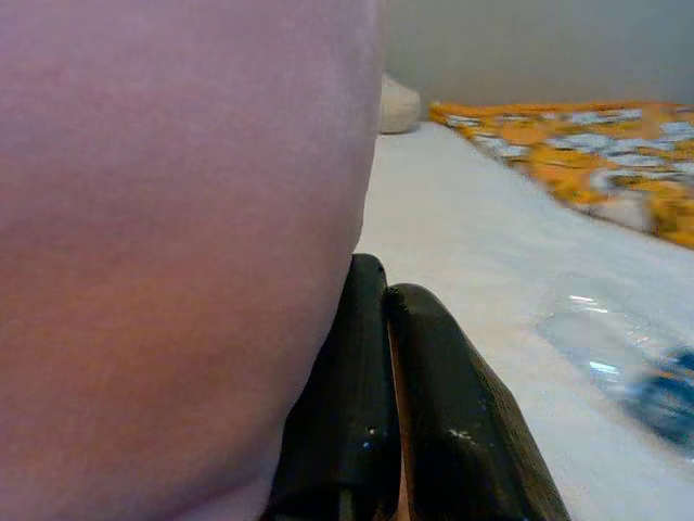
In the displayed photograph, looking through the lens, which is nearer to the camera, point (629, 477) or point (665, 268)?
point (629, 477)

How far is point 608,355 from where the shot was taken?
340mm

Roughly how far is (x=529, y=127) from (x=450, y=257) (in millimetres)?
664

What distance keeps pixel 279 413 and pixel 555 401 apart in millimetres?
307

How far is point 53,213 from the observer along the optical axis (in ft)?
0.208

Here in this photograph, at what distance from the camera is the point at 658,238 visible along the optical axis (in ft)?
1.766

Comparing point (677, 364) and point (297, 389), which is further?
point (677, 364)

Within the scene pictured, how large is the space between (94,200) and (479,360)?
63 mm

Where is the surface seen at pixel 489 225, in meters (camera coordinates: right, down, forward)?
(0.189, -0.044, 0.583)

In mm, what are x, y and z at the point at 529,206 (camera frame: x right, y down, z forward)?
(264, -75, 635)

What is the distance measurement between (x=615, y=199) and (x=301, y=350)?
0.676m

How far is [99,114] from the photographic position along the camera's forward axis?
6.8cm

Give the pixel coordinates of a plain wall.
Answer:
(541, 50)

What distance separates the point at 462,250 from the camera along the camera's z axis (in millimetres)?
521

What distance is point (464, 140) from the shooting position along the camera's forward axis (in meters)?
0.960

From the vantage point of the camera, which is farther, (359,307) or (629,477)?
(629,477)

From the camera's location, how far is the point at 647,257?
49.6cm

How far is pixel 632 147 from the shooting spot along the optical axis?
861 mm
